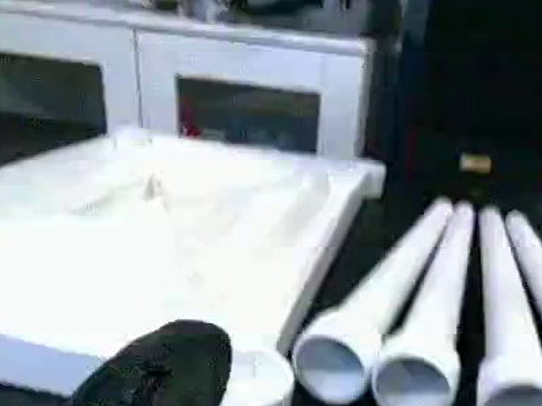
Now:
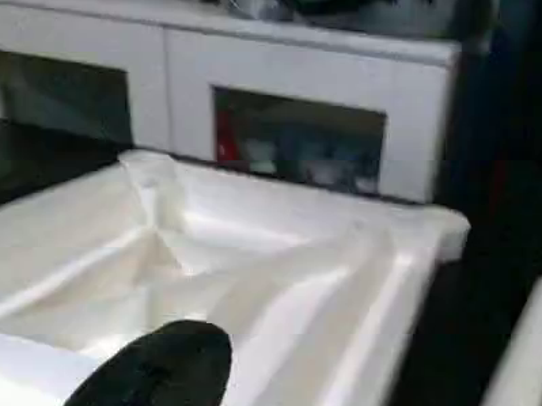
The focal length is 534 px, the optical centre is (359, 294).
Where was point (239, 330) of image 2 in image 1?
[226, 233]
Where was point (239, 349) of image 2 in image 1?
[229, 242]
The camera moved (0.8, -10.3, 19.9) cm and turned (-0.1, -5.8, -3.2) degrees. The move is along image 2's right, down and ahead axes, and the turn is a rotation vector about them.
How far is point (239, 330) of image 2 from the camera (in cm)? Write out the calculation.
Match in image 1: (226, 233)
Lens distortion: small
Corrected for the turn = (226, 233) rotated by (0.1, 5.8, 3.2) degrees = (286, 228)
Parallax in y = 228 - 330 = -102 px
Pixels from centre = 228 - 294 = -66 px
Depth = (focal length * move down - pixels from centre * move ahead) / parallax = (534 * (-10.3) - (-66) * 19.9) / (-102) = (-5500.2 - (-1313.4)) / (-102) = -4186.8 / (-102) = 41.0 cm
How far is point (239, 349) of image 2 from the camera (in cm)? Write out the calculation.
Match in image 1: (229, 242)
Lens distortion: small
Corrected for the turn = (229, 242) rotated by (0.1, 5.8, 3.2) degrees = (288, 236)
Parallax in y = 236 - 349 = -113 px
Pixels from centre = 236 - 294 = -58 px
Depth = (focal length * move down - pixels from centre * move ahead) / parallax = (534 * (-10.3) - (-58) * 19.9) / (-113) = (-5500.2 - (-1154.2)) / (-113) = -4346 / (-113) = 38.5 cm
